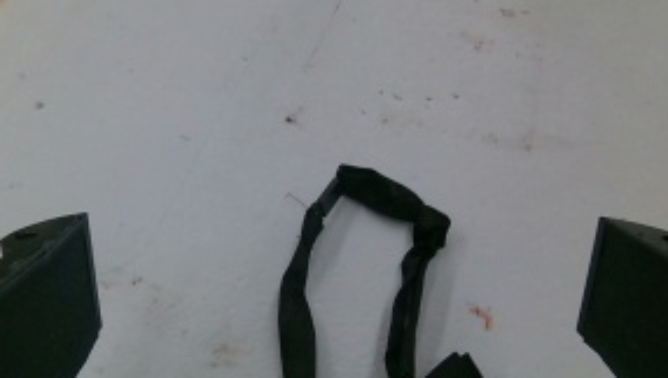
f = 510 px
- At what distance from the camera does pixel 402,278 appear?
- 0.220 m
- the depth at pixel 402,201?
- 0.231 m
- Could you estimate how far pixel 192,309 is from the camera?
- 0.218 m
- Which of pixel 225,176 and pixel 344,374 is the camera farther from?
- Pixel 225,176
